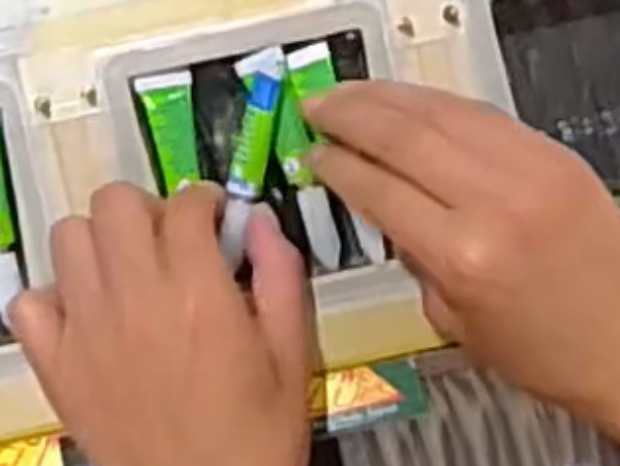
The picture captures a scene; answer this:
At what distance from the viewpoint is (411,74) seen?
0.466 meters

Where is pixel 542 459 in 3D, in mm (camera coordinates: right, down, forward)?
(91, 89, 505)

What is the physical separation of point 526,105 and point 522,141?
0.065 m

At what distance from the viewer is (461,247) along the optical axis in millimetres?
394

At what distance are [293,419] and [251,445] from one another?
2.1cm

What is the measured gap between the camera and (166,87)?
1.538 feet

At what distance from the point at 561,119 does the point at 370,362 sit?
11.7 centimetres

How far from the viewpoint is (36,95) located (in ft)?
1.510

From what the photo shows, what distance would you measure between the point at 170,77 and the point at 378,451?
0.164m

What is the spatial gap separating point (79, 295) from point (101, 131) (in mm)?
71

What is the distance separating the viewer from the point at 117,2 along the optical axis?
45.8cm

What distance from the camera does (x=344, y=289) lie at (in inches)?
18.64

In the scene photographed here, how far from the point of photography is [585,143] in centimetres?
48.3

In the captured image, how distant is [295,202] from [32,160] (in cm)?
9.8

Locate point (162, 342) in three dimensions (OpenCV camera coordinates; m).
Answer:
(-0.047, 0.035, 0.404)

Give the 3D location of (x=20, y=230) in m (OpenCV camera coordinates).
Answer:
(-0.106, -0.001, 0.467)

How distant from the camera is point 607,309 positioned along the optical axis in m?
0.407

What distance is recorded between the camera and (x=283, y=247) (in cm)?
45.6
